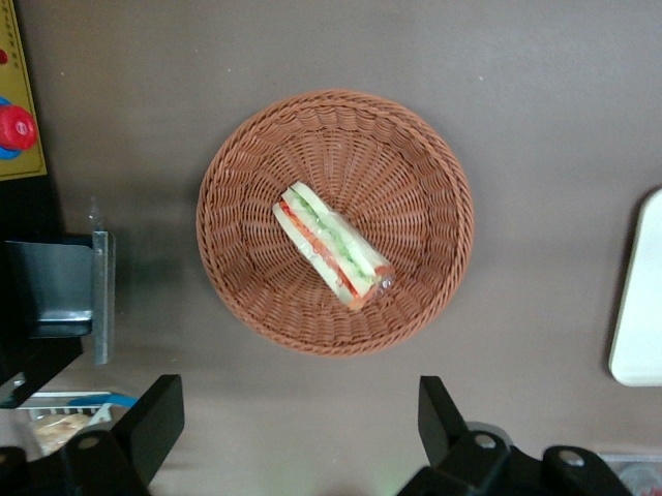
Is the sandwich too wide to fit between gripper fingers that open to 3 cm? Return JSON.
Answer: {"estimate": true}
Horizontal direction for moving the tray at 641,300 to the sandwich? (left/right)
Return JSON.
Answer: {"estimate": "left"}
